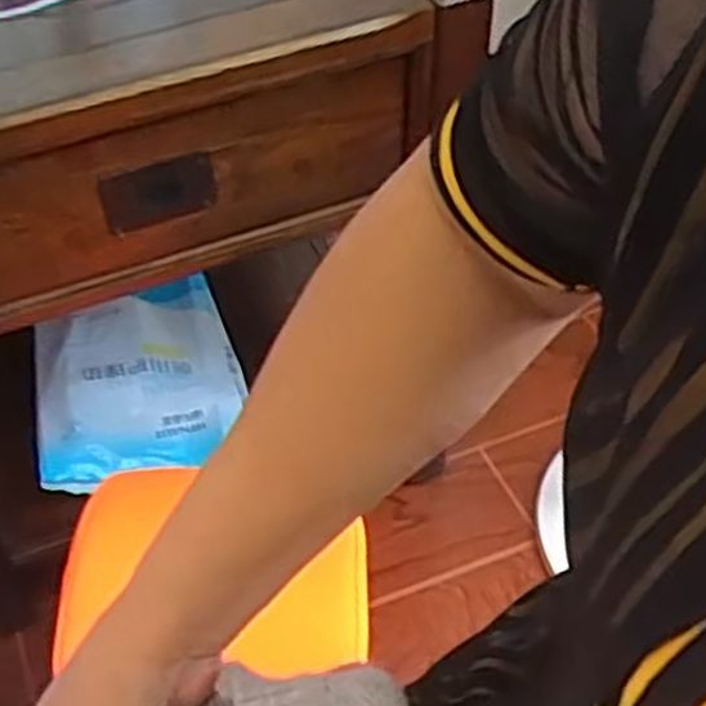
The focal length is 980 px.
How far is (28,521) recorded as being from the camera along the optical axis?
990 millimetres

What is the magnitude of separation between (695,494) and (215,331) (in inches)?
40.77

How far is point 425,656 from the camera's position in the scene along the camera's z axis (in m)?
1.04

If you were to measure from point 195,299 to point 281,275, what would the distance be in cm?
11.5

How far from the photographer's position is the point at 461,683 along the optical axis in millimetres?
446

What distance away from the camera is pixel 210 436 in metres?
1.09

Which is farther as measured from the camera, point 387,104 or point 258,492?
point 387,104

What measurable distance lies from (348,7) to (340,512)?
0.50 meters

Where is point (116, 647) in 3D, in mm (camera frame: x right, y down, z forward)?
(-95, 119, 382)

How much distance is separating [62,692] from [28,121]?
1.458 ft

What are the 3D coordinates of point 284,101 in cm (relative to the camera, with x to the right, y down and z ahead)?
(-5.4, -19.1, 76.4)

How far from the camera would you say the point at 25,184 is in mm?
719

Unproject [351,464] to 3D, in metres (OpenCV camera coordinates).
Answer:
(-0.001, 0.045, 0.387)

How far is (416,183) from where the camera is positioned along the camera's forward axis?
1.281ft

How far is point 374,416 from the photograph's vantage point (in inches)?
15.14

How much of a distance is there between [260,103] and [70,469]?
0.48 m

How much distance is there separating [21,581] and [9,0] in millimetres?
569

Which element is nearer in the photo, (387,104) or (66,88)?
(66,88)

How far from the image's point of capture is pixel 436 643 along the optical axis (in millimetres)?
1057

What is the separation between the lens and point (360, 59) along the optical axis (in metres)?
0.77

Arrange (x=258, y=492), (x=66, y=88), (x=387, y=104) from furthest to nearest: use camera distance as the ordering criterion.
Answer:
(x=387, y=104) > (x=66, y=88) > (x=258, y=492)

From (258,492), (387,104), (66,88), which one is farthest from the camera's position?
(387,104)
